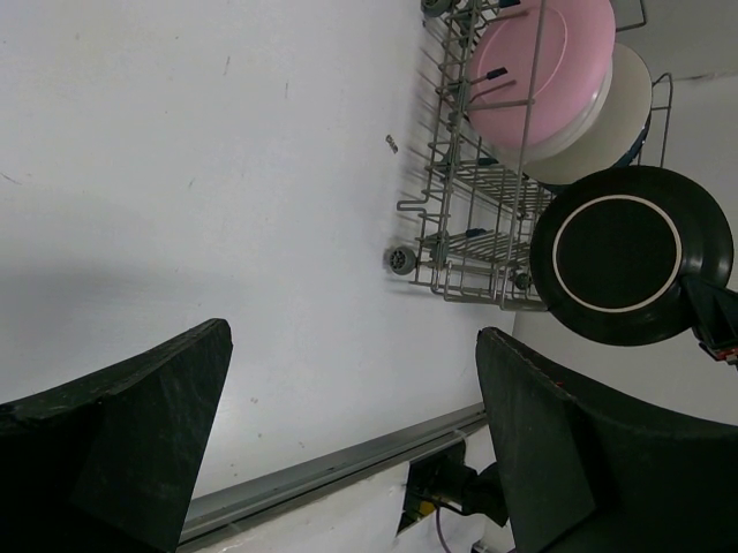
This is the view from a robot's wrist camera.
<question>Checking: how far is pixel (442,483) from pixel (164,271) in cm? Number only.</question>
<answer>58.4</answer>
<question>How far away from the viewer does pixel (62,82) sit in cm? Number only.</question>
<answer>28.0</answer>
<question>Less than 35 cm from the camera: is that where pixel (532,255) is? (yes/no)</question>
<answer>No.</answer>
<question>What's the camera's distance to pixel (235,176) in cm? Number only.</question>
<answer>38.8</answer>
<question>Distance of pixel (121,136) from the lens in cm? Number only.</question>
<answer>31.1</answer>
